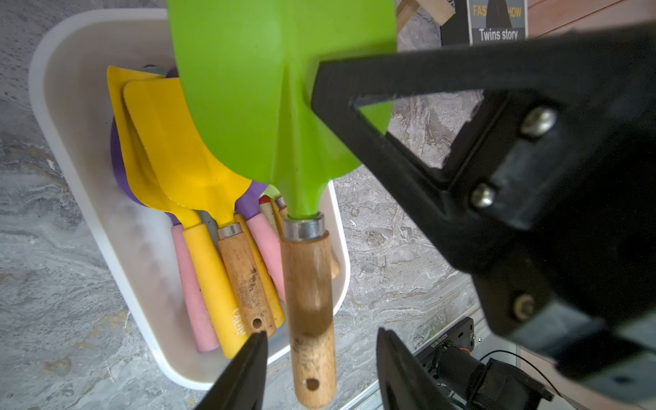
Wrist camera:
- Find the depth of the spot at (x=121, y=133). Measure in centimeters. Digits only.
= 13.6
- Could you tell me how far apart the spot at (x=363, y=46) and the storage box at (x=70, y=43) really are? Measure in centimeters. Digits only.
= 15.6
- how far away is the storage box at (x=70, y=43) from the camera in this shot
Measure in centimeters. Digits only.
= 12.0
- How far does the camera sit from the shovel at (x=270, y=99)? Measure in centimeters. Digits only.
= 7.6
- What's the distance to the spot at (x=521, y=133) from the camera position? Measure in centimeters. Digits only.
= 5.2
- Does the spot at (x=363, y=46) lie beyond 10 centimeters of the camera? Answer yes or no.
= no
